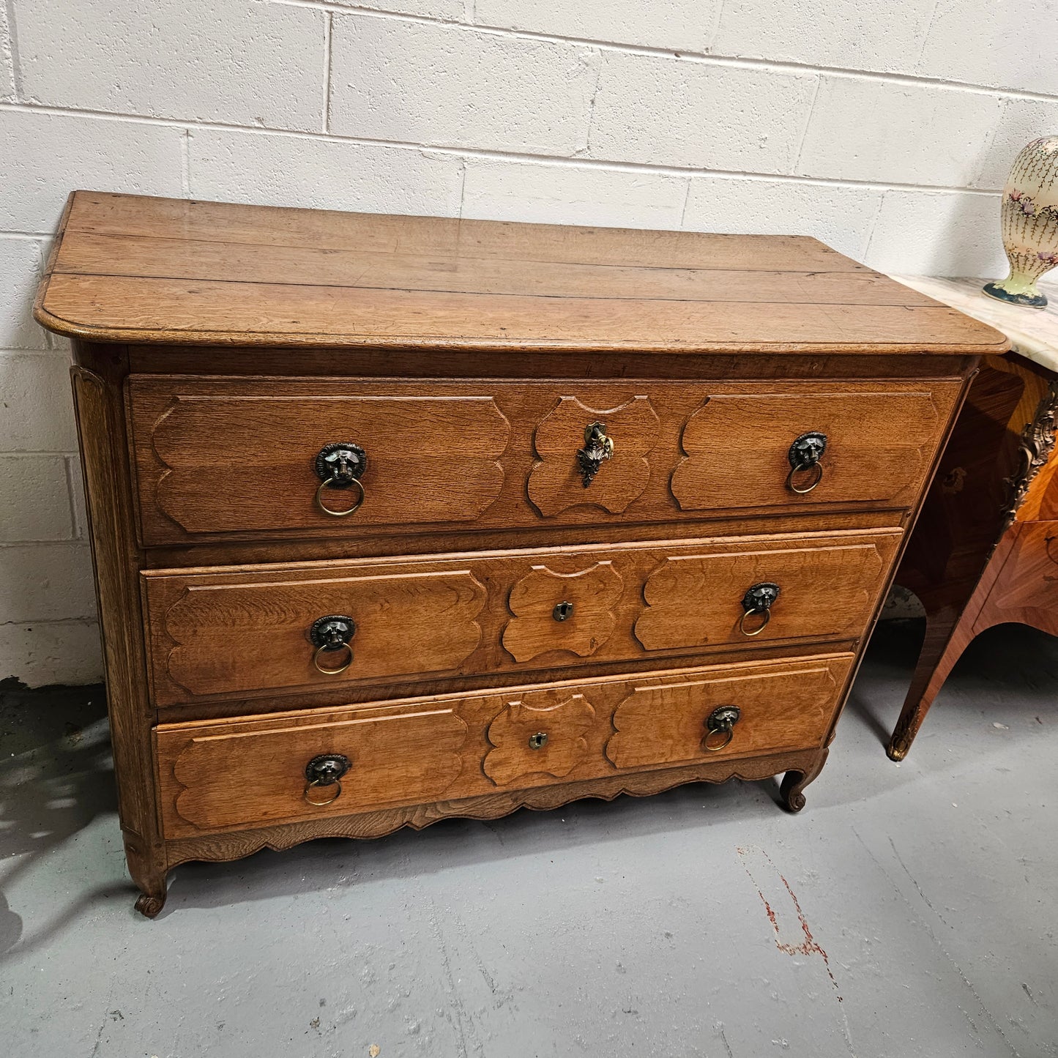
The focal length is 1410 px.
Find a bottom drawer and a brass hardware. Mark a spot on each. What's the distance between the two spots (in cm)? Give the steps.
Bottom drawer: pixel (484, 744), depth: about 210.4 cm
Brass hardware: pixel (340, 473), depth: about 177.8 cm
Gap in the image plane: about 42.7 cm
Depth gap = 210.4 - 177.8 = 32.6 cm
Distance = sqrt(gap in the image plane^2 + depth gap^2) = sqrt(42.7^2 + 32.6^2) = 53.7 cm
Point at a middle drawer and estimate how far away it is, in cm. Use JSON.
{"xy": [503, 610], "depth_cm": 198.3}
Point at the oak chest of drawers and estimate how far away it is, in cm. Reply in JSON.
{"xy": [480, 510], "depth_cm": 188.3}
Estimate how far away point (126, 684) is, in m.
1.881
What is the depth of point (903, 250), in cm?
253.7
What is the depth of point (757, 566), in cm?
207.6
